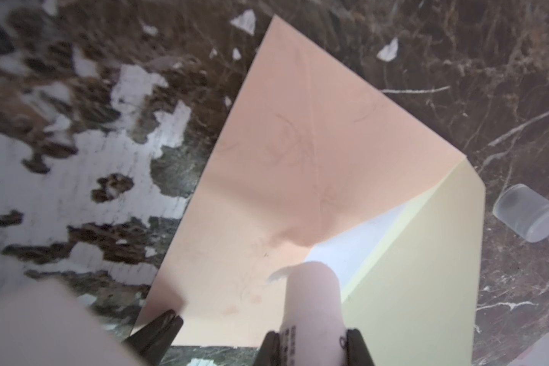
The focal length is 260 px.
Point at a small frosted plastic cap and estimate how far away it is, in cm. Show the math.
Position in the image: (528, 218)
Edges: (514, 231), (540, 195)
Span in the image = √((540 - 514)² + (231 - 195)²) = 44 px
True span ≈ 2.6 cm
Distance from the camera = focal length × true span / span in the image = 260 × 2.6 / 44 = 15.4 cm
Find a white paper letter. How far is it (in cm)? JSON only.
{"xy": [357, 244], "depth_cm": 14.5}
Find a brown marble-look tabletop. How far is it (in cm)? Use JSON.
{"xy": [500, 40], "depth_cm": 10.8}
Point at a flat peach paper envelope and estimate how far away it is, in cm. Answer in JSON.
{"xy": [302, 148], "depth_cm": 10.4}
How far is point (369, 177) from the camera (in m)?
0.122
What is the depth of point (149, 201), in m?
0.097
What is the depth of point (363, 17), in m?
0.088
